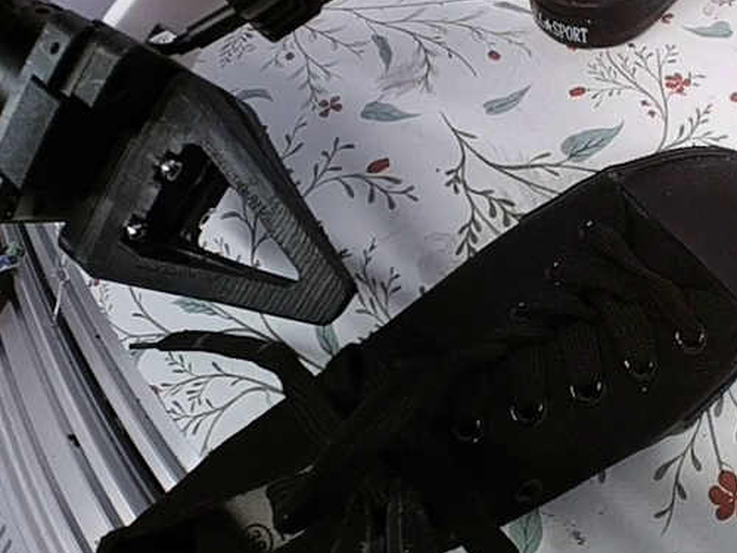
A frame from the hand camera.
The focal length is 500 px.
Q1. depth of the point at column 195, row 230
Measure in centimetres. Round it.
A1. About 16 centimetres.

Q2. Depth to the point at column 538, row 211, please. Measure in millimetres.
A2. The point at column 538, row 211 sits about 164 millimetres away.

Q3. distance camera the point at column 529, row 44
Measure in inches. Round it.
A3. Estimated at 9 inches.

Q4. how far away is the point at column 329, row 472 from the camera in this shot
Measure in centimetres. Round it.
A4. About 12 centimetres from the camera.

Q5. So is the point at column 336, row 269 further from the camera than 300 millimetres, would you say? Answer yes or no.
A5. No

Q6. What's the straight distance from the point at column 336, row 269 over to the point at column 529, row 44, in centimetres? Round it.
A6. It's about 17 centimetres.

